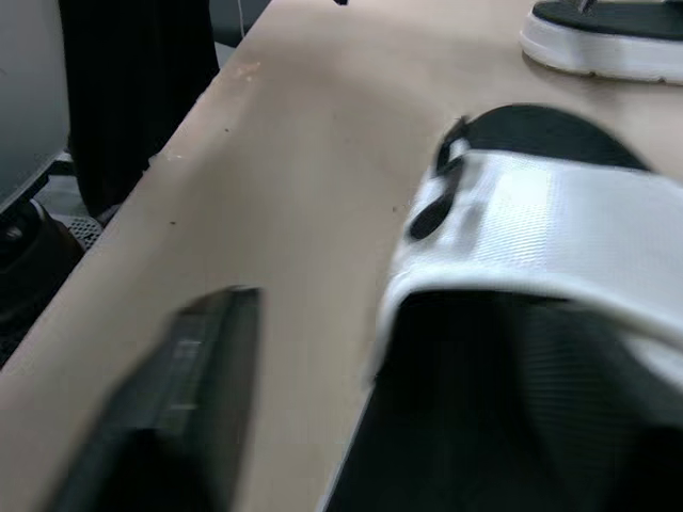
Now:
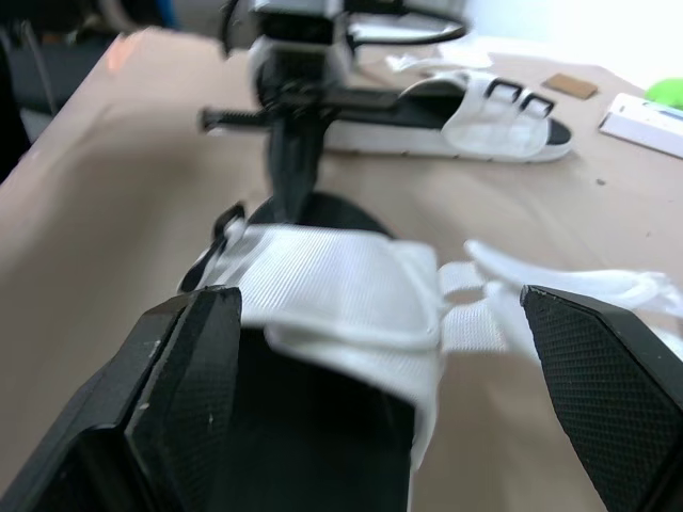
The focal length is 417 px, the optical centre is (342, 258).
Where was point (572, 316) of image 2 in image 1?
on the gripper
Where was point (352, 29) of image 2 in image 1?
out of view
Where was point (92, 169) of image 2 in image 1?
[281, 81]
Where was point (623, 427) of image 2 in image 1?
on the gripper
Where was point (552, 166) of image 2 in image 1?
out of view
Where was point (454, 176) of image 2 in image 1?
out of view
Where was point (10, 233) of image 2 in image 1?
[205, 140]
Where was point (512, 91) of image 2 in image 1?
out of view
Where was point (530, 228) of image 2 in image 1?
out of view
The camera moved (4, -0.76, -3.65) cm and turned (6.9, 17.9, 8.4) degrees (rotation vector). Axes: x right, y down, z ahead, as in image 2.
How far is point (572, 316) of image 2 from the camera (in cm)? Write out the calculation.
Match in image 1: it moves with the camera, so can't triangulate
Depth ≈ 8.1 cm
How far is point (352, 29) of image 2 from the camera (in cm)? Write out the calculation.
Match in image 1: out of view, so can't triangulate
Depth ≈ 23.3 cm
